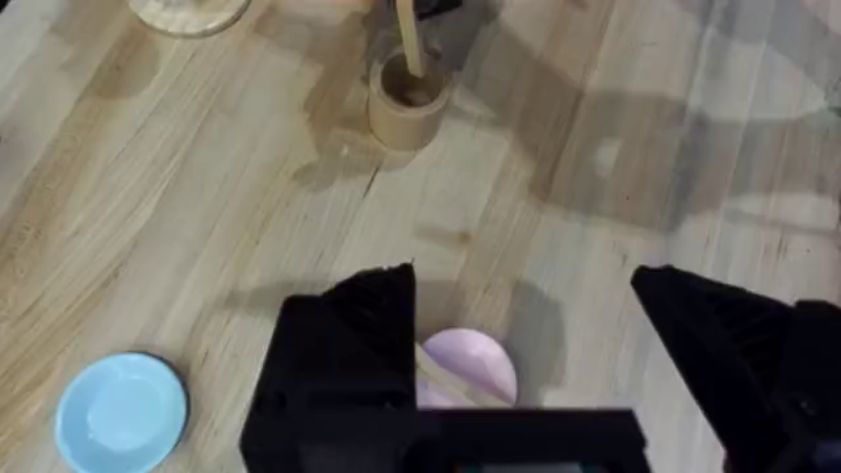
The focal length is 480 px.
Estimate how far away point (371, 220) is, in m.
0.366
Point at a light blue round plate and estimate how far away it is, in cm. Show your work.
Position in the image: (121, 410)
Edges: (55, 412), (188, 412)
Apparent size = 188 - 55 = 133 px
Actual size ~ 8.1 cm
Depth = focal length * actual size / apparent size = 480 * 8.1 / 133 = 29.2 cm
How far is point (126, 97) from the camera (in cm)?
36.6
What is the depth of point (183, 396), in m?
0.314
